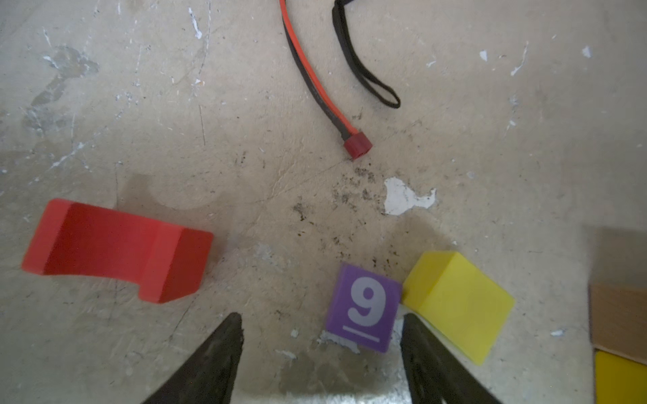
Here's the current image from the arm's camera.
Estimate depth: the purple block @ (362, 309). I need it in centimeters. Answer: I'd say 10.4 centimeters.
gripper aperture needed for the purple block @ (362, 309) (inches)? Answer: roughly 1.2 inches
